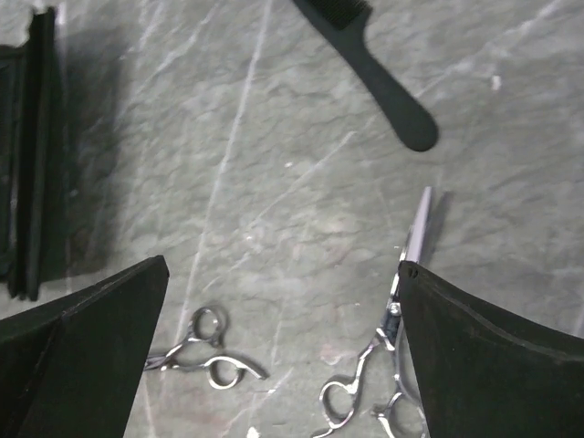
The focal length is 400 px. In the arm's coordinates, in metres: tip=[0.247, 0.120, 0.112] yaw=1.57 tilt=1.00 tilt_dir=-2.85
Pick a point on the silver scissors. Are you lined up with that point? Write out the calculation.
Silver scissors: pixel (388, 333)
Going straight down, the gripper lands at: (355, 258)
Offset right in the picture ≈ 0.019 m
Offset up in the picture ≈ -0.044 m
Picture right, in the arm's axes = (cos(yaw), sin(yaw)) = (cos(1.57), sin(1.57)) = (0.001, 1.000)
Picture up, in the arm's axes = (-sin(yaw), cos(yaw)) = (-1.000, 0.001)
Move = offset right × picture right + offset up × picture up = 0.019 × (0.001, 1.000) + (-0.044) × (-1.000, 0.001) = (0.044, 0.019) m
Goal = tip + move = (0.247, 0.120) + (0.044, 0.019) = (0.291, 0.139) m
Distance to move = √(0.044² + 0.019²) = 0.048 m
Lined up (within 0.02 m)? 0.048 ≥ 0.02, so no
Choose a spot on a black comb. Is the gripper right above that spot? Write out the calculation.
Black comb: pixel (339, 20)
Going straight down, the gripper lands at: (355, 258)
Offset right in the picture ≈ -0.007 m
Offset up in the picture ≈ 0.151 m
Picture right, in the arm's axes = (cos(yaw), sin(yaw)) = (cos(1.57), sin(1.57)) = (0.001, 1.000)
Picture up, in the arm's axes = (-sin(yaw), cos(yaw)) = (-1.000, 0.001)
Move = offset right × picture right + offset up × picture up = -0.007 × (0.001, 1.000) + 0.151 × (-1.000, 0.001) = (-0.151, -0.007) m
Goal = tip + move = (0.247, 0.120) + (-0.151, -0.007) = (0.096, 0.113) m
Distance to move = √((-0.151)² + (-0.007)²) = 0.151 m
Lined up (within 0.02 m)? 0.151 ≥ 0.02, so no
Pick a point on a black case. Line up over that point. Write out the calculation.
Black case: pixel (4, 111)
Going straight down, the gripper lands at: (355, 258)
Offset right in the picture ≈ -0.327 m
Offset up in the picture ≈ 0.132 m
Picture right, in the arm's axes = (cos(yaw), sin(yaw)) = (cos(1.57), sin(1.57)) = (0.001, 1.000)
Picture up, in the arm's axes = (-sin(yaw), cos(yaw)) = (-1.000, 0.001)
Move = offset right × picture right + offset up × picture up = -0.327 × (0.001, 1.000) + 0.132 × (-1.000, 0.001) = (-0.132, -0.327) m
Goal = tip + move = (0.247, 0.120) + (-0.132, -0.327) = (0.115, -0.207) m
Distance to move = √((-0.132)² + (-0.327)²) = 0.353 m
Lined up before the move (within 0.02 m)? 0.353 ≥ 0.02, so no
